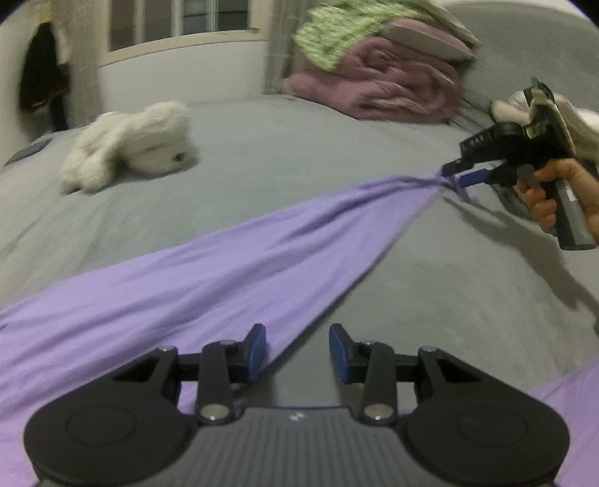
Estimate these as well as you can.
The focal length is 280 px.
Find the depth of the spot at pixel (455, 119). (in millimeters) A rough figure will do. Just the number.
833

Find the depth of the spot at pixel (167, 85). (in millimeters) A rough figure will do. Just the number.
1767

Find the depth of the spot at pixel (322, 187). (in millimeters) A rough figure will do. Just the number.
329

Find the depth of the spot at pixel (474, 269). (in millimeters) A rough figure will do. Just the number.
225

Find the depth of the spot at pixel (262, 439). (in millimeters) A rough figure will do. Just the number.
49

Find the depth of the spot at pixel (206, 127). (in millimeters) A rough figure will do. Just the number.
562

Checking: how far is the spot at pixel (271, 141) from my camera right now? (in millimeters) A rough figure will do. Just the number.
469

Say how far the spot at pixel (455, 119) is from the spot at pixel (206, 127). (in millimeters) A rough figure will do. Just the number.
883

